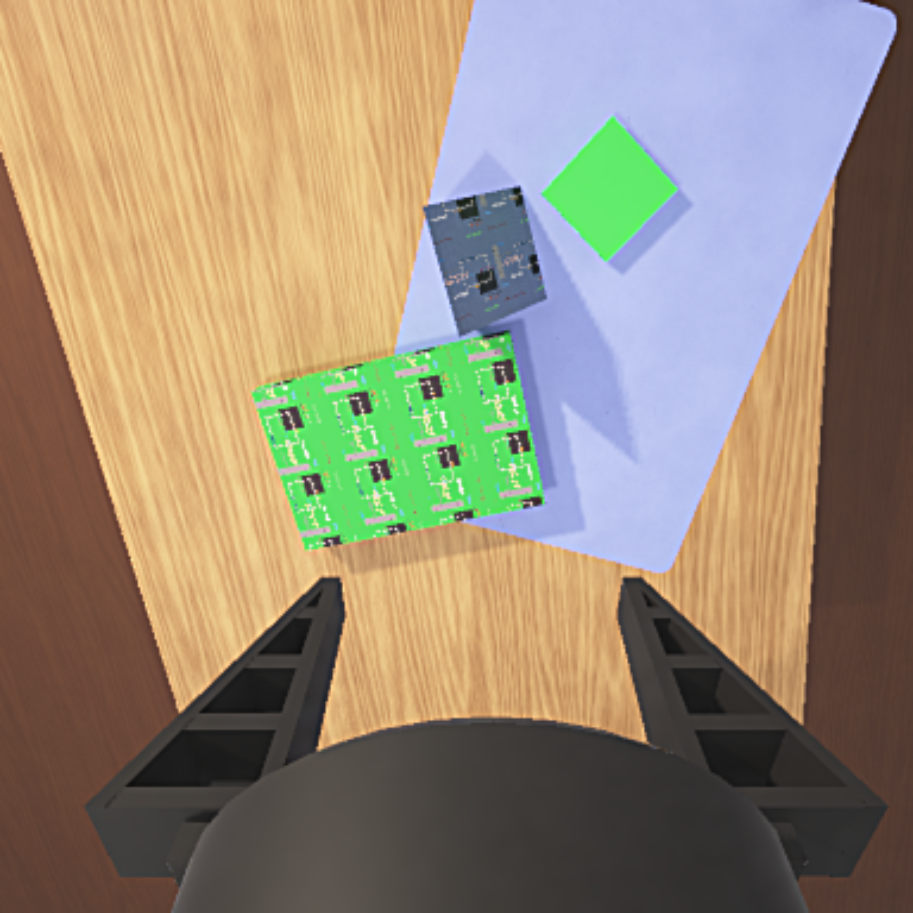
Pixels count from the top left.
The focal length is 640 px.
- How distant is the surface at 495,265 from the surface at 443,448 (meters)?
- Approx. 0.153 metres.
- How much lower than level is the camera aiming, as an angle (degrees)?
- Approx. 71 deg.
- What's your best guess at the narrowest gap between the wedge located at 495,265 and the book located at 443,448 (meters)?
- Approx. 0.014 metres.
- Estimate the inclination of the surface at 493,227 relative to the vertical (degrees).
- Approx. 38 deg.
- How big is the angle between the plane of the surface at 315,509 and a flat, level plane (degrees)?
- Approx. 0 deg.
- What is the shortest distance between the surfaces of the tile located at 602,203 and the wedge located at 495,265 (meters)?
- Approx. 0.013 metres.
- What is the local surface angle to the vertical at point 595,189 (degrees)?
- Approx. 90 deg.
